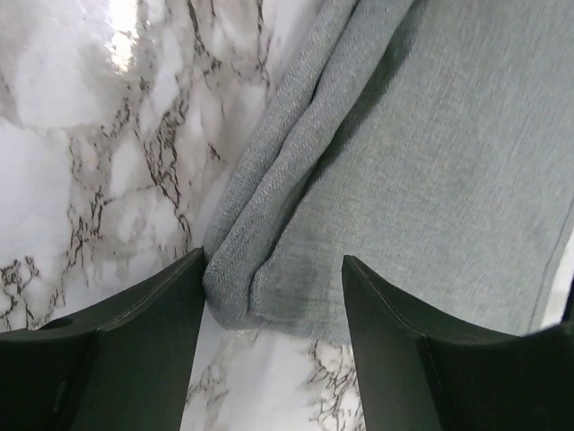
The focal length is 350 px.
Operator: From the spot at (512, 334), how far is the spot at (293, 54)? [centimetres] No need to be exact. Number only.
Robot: 25
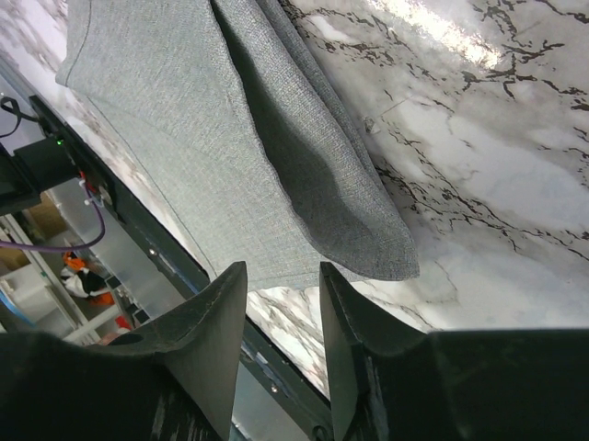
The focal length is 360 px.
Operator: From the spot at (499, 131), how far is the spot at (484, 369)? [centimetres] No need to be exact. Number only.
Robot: 10
